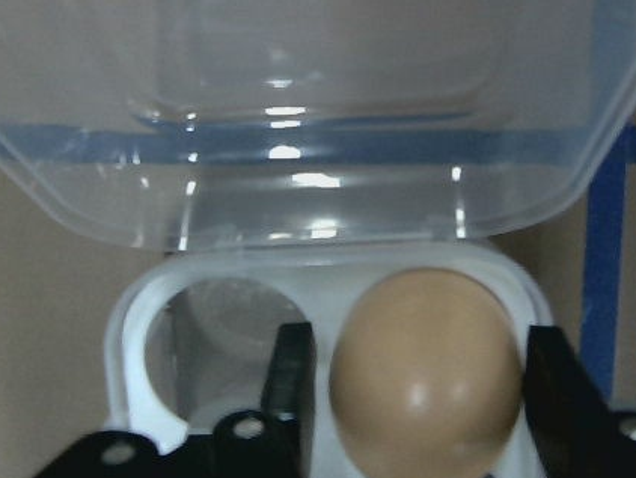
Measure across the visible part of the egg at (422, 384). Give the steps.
Real span ≈ 3.9 cm
Opposite edges: (330, 384), (520, 384)
Apparent span = 520 - 330 = 190 px
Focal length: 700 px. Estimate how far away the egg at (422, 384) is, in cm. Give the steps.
Distance = focal length × real span / apparent span = 700 × 3.9 / 190 = 14.4 cm
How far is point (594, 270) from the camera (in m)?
0.188
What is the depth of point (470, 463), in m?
0.135
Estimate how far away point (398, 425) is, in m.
0.134
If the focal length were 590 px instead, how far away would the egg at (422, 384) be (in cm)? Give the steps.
Distance = focal length × real span / apparent span = 590 × 3.9 / 190 = 12.1 cm
